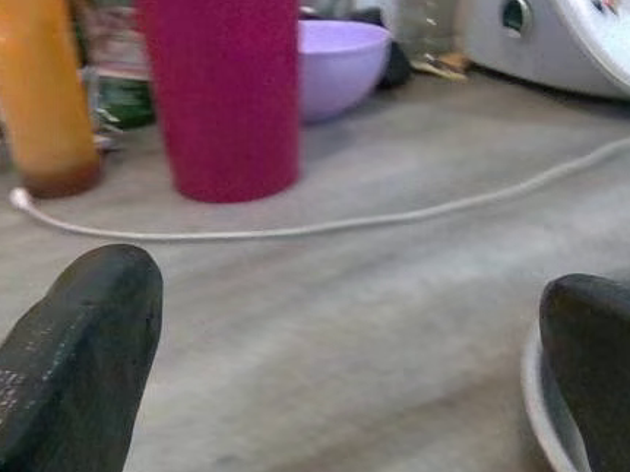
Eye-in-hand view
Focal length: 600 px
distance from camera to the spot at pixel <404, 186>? 37.8 cm
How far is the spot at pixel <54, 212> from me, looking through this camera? 35.9 cm
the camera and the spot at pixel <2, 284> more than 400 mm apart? No
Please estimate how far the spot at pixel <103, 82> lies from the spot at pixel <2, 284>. 23.1 cm
